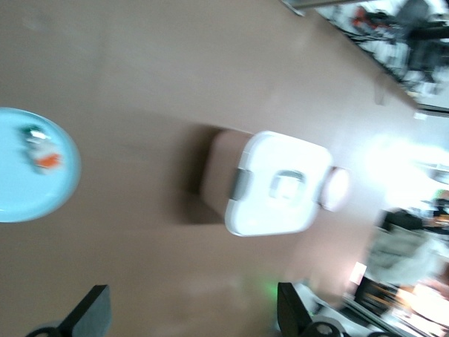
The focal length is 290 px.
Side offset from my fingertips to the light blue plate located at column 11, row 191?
Around 32.3 cm to the left.

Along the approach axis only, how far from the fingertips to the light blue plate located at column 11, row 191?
30.5 cm in the pointing direction.

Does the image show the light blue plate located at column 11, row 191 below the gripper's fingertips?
No.

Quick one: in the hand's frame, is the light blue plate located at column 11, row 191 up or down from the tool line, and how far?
2.0 cm up in the tool frame.

